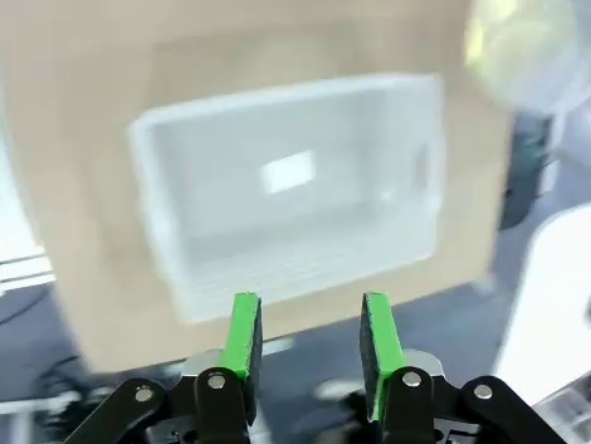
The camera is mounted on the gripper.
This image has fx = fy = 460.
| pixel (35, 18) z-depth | 330 millimeters |
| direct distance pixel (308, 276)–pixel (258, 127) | 166 millimeters |
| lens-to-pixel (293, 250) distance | 536 millimeters |
